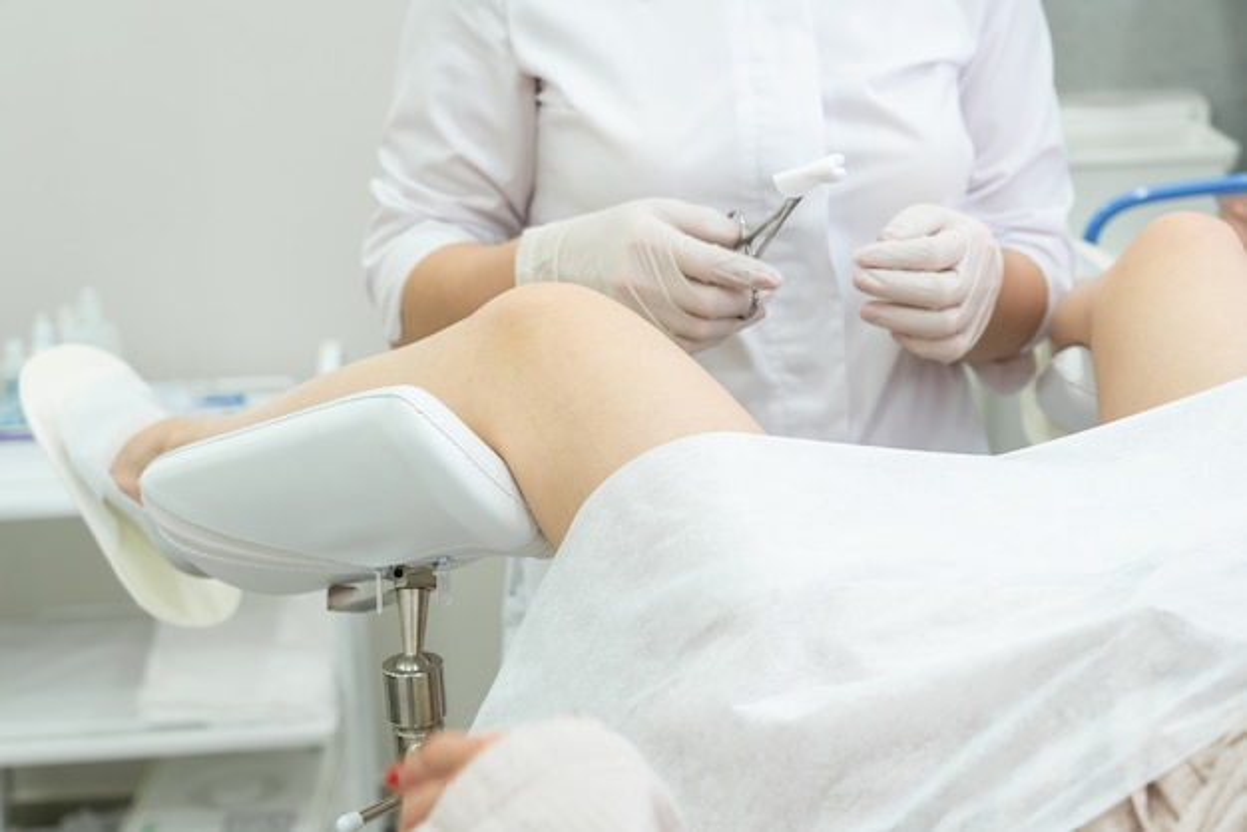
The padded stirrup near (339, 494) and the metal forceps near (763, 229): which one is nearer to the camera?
The padded stirrup.

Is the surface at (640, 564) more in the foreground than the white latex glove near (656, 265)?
Yes.

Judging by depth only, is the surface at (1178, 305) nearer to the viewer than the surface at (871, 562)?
No.

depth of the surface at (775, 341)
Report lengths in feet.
7.2 feet.

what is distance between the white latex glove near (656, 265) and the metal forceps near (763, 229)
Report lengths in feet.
0.3 feet.

